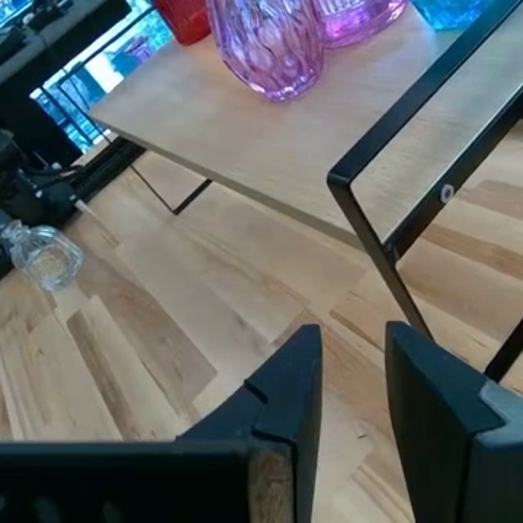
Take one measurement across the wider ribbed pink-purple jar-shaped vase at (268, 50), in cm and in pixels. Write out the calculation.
True size ≈ 5.7 cm
Opposite edges: (220, 50), (323, 50)
Size in the image = 323 - 220 = 103 px
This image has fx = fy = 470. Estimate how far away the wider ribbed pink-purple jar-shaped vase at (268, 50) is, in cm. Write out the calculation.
Depth = focal length × true size / size in the image = 470 × 5.7 / 103 = 26.0 cm
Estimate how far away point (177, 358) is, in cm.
39.8
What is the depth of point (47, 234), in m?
0.56
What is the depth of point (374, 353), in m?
0.32
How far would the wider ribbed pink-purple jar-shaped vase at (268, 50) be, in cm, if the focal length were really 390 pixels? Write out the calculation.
Depth = focal length × true size / size in the image = 390 × 5.7 / 103 = 21.6 cm
